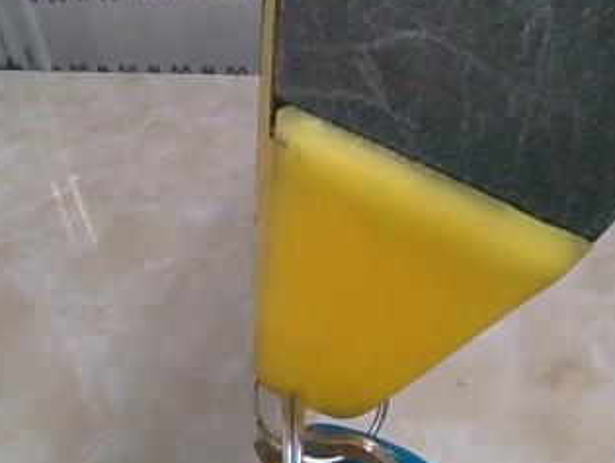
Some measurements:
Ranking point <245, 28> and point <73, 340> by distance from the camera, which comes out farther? Point <245, 28>
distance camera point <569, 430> 283 mm
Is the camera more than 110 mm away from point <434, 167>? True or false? False
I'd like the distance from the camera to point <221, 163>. 490 mm
